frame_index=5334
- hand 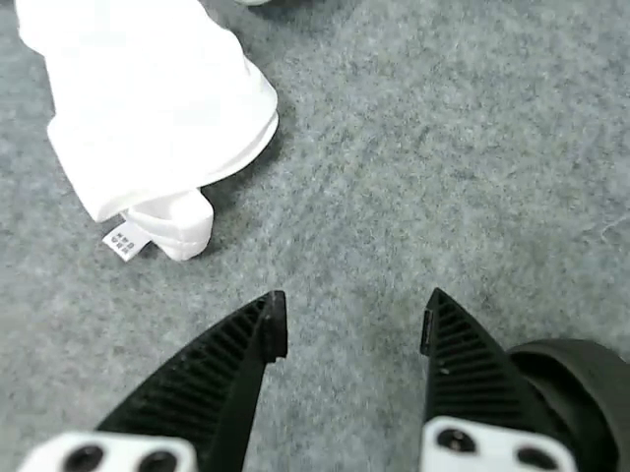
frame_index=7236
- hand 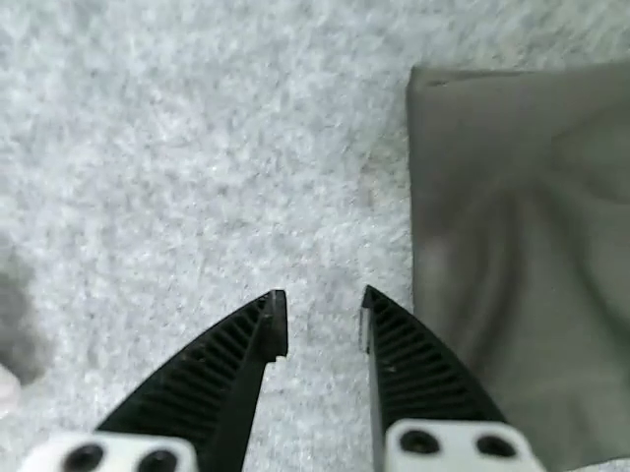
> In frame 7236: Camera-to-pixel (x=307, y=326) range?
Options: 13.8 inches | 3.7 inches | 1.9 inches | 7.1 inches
7.1 inches
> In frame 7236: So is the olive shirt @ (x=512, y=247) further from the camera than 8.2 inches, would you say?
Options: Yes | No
No
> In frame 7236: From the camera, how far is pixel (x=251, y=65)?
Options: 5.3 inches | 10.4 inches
5.3 inches
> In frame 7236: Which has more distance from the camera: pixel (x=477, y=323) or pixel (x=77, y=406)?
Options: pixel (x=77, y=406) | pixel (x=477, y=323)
pixel (x=77, y=406)
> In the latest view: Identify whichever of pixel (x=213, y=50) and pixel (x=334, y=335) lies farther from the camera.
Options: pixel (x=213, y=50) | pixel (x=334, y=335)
pixel (x=334, y=335)
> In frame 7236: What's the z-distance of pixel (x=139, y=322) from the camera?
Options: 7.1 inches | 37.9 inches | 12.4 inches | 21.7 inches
7.1 inches
